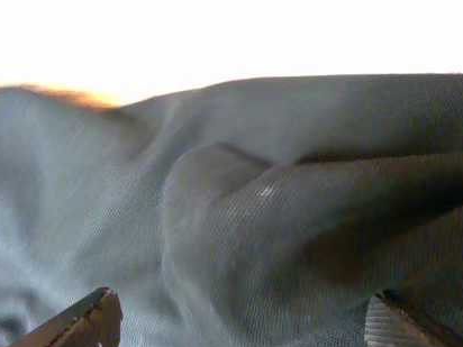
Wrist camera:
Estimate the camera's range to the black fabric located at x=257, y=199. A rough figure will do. about 10 cm
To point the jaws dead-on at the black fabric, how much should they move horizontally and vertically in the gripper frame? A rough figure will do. right: 0 cm and up: 2 cm
